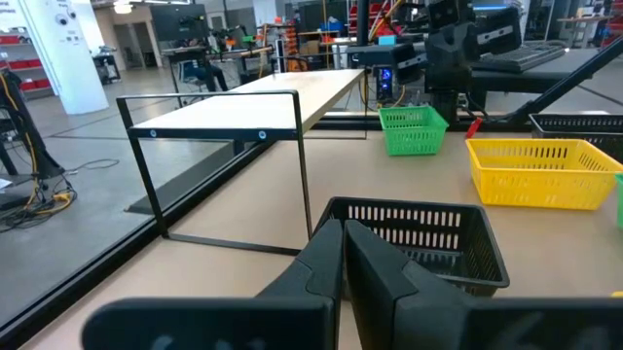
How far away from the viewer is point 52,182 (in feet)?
7.78

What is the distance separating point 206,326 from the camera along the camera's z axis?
3.5 centimetres

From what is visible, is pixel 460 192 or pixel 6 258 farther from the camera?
pixel 6 258

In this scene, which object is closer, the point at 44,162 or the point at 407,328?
the point at 407,328

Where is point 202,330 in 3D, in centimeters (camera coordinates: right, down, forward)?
(-1.3, 1.7, 3.6)

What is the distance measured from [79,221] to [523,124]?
226.2cm

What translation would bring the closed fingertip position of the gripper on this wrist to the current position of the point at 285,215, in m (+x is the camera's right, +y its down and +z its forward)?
(-0.064, 0.052, 0.491)

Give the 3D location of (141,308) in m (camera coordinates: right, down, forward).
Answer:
(-0.019, 0.015, 0.035)

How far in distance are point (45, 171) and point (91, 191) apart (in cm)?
48.9

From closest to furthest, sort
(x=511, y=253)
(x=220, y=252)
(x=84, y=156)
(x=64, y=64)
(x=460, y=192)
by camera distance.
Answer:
(x=511, y=253) → (x=220, y=252) → (x=460, y=192) → (x=84, y=156) → (x=64, y=64)

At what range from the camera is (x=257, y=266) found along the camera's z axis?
1.566ft

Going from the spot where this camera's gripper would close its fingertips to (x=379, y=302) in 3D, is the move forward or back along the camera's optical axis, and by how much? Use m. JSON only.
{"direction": "back", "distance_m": 0.043}

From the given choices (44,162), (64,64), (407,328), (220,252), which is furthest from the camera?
(64,64)

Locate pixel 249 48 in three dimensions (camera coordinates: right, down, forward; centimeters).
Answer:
(-73.7, -148.5, 358.7)

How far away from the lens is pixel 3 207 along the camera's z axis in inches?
83.61

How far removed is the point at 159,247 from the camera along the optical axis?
544mm

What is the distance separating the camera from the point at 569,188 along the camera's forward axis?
1.669 ft

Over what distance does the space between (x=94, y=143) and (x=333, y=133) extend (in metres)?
2.89

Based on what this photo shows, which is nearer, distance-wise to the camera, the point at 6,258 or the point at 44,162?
the point at 6,258

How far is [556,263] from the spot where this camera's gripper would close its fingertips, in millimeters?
462

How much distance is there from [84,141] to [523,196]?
359.4 centimetres

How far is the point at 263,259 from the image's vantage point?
0.49 m

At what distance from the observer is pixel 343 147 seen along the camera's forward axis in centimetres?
86.0

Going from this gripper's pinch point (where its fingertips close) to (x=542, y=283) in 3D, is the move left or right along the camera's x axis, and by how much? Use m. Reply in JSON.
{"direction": "right", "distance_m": 0.281}

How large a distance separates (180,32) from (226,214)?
10.700 ft

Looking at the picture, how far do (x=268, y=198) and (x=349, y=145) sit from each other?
31.2cm

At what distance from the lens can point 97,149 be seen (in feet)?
9.13
